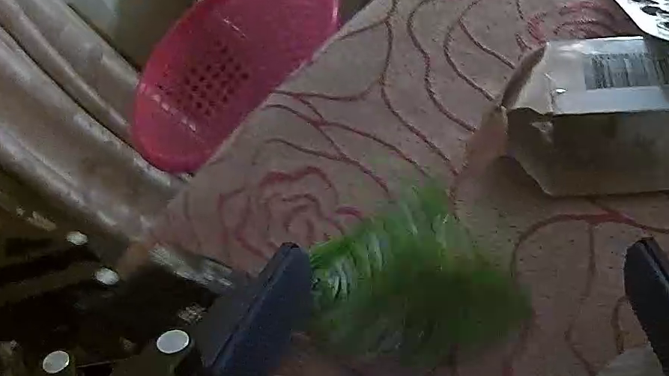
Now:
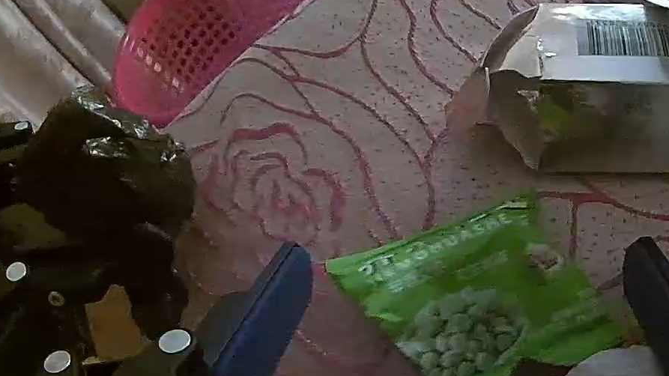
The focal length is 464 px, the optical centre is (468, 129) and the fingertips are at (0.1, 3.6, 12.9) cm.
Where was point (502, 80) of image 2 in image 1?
[517, 117]
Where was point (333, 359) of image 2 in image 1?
out of view
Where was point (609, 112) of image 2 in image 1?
[618, 140]
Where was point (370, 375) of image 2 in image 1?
out of view
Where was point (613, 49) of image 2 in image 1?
[618, 81]
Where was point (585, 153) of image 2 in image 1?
[598, 178]
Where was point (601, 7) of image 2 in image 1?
[603, 41]
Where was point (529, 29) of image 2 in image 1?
[539, 68]
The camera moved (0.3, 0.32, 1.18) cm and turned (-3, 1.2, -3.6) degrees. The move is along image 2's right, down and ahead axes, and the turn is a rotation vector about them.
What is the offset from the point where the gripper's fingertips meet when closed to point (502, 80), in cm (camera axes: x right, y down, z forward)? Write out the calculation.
Same point in image 1: (517, 117)
Lens distortion: small
Without the rotation = (517, 117) rotated by (3, -1.2, 3.6) degrees = (509, 95)
Disparity in y = 95 - 80 = 15 px
Pixels from centre = 95 - 129 = -34 px
Depth = (focal length * move down - pixels from centre * move ahead) / disparity = (464 * 0.32 - (-34) * 1.18) / 15 = (148.48 - (-40.12)) / 15 = 188.6 / 15 = 12.6 cm
Right of the camera = (x - centre x) * depth / focal length = (502 - 468) * 12.6 / 464 = 0.9 cm
Down from the camera = (y - centre y) * depth / focal length = (80 - 129) * 12.6 / 464 = -1.3 cm
Offset = (right, down, depth) - fingertips = (0.9, -1.3, 12.6) - (0.1, 3.6, 12.9) = (0.8, -4.9, -0.3) cm
Would closing now pinch that exact spot? no
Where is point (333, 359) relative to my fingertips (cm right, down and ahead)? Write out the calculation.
Same point in image 1: out of view, so can't triangulate
Depth: about 11.8 cm
Right of the camera: about -3.9 cm
Down from the camera: about 6.7 cm
Offset = (right, down, depth) - fingertips = (-3.9, 6.7, 11.8) - (0.1, 3.6, 12.9) = (-4.0, 3.1, -1.1) cm
Would closing now pinch that exact spot? no
